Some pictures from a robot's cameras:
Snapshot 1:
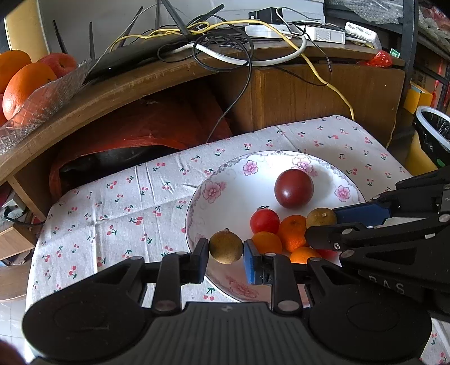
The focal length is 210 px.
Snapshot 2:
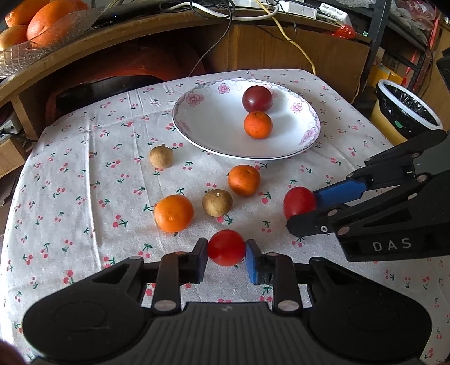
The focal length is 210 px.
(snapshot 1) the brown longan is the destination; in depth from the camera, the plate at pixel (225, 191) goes closer
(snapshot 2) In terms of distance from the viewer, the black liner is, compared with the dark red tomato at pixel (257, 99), farther.
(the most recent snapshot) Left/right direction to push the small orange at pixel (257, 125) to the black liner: right.
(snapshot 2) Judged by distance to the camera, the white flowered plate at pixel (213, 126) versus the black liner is closer.
